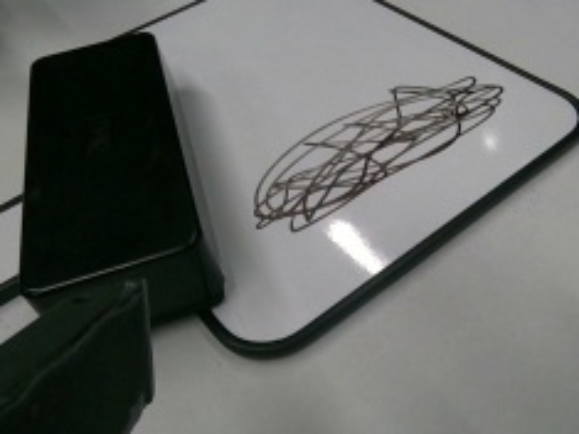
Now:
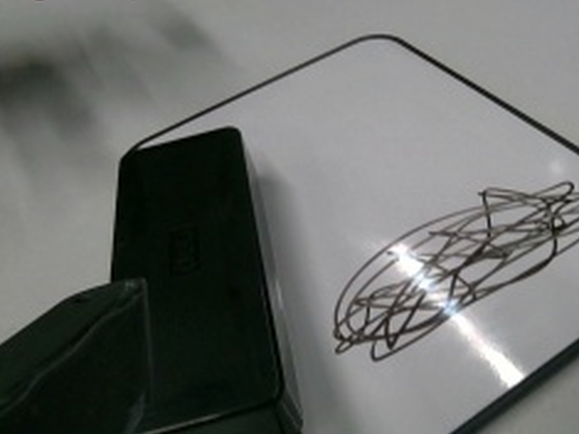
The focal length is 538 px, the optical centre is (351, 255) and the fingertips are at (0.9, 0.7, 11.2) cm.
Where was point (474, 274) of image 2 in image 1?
[385, 156]
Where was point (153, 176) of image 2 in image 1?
[66, 78]
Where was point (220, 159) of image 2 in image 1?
[134, 58]
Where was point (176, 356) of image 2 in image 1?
[93, 218]
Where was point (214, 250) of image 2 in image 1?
[130, 132]
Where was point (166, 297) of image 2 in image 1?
[80, 173]
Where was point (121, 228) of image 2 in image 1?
[34, 125]
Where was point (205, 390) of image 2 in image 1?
[123, 242]
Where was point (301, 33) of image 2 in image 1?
out of view
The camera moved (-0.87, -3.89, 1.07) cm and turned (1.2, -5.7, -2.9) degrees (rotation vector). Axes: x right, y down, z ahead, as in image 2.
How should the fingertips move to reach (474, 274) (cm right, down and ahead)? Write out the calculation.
Same point in image 1: (385, 156)
Lens distortion: small
With the camera's turn undone = (385, 156) rotated by (-1.2, 5.7, 2.9) degrees = (444, 170)
Shift in y = 170 - 274 = -104 px
Pixels from centre = 170 - 255 = -85 px
Depth = (focal length × move down - pixels from centre × move ahead) / shift = (538 × (-3.89) - (-85) × 1.07) / (-104) = (-2092.82 - (-90.95)) / (-104) = -2001.87 / (-104) = 19.2 cm
Right of the camera = (x - centre x) × depth / focal length = (474 - 351) × 19.2 / 538 = 4.4 cm
Down from the camera = (y - centre y) × depth / focal length = (274 - 255) × 19.2 / 538 = 0.7 cm
Offset = (right, down, depth) - fingertips = (4.4, 0.7, 19.2) - (0.9, 0.7, 11.2) = (3.5, 0.0, 8.0) cm
Is that point where the fingertips would close? no
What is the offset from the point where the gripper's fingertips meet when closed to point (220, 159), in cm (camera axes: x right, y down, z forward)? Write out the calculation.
Same point in image 1: (134, 58)
Lens distortion: small
With the camera's turn undone = (134, 58) rotated by (-1.2, 5.7, 2.9) degrees = (205, 68)
Shift in y = 68 - 159 = -91 px
Pixels from centre = 68 - 255 = -187 px
Depth = (focal length × move down - pixels from centre × move ahead) / shift = (538 × (-3.89) - (-187) × 1.07) / (-91) = (-2092.82 - (-200.09)) / (-91) = -1892.73 / (-91) = 20.8 cm
Right of the camera = (x - centre x) × depth / focal length = (220 - 351) × 20.8 / 538 = -5.1 cm
Down from the camera = (y - centre y) × depth / focal length = (159 - 255) × 20.8 / 538 = -3.7 cm
Offset = (right, down, depth) - fingertips = (-5.1, -3.7, 20.8) - (0.9, 0.7, 11.2) = (-6.0, -4.4, 9.6) cm
Is that point where the fingertips would close? no
